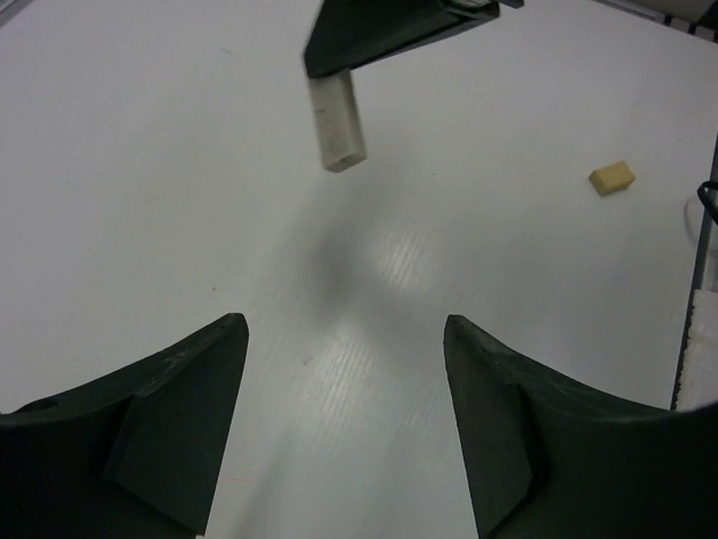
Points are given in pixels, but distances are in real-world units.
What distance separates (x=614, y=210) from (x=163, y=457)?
16.57 inches

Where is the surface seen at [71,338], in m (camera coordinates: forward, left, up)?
(0.327, 0.213, -0.051)

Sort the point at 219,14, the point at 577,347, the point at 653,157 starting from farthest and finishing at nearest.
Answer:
the point at 219,14 → the point at 653,157 → the point at 577,347

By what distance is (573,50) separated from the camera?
48.0 cm

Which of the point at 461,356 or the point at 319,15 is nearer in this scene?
the point at 461,356

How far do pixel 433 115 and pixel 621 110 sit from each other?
0.195 metres

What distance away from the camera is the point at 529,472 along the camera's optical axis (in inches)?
2.96

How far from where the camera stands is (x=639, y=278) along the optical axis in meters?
0.372

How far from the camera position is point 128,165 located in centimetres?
39.1

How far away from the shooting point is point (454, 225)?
1.262 ft

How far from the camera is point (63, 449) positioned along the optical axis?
0.195ft

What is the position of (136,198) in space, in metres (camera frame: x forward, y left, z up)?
(0.378, 0.189, 0.061)

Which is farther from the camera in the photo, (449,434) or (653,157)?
(653,157)

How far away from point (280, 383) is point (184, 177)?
0.655ft

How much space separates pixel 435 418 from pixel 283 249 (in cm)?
17.7

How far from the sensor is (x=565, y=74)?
0.465 meters

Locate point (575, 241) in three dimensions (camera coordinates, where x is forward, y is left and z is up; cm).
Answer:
(38.4, -18.8, 2.4)

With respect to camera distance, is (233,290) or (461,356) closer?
(461,356)

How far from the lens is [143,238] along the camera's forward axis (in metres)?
0.363

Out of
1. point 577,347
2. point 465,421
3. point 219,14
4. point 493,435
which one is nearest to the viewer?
point 493,435

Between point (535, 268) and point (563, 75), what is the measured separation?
231mm

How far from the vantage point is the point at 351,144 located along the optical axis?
8.16 inches

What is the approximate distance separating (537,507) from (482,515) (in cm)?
3.7
